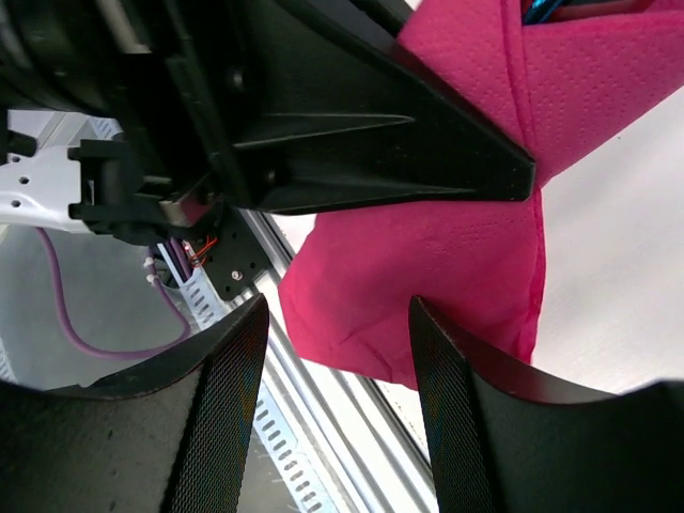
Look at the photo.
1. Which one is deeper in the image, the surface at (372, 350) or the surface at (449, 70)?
the surface at (372, 350)
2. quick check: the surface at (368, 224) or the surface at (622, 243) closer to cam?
the surface at (368, 224)
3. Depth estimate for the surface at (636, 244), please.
297 millimeters
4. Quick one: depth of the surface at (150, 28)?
92 millimeters
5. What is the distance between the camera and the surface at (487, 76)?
93 millimeters
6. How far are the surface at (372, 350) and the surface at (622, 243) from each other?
239 millimeters
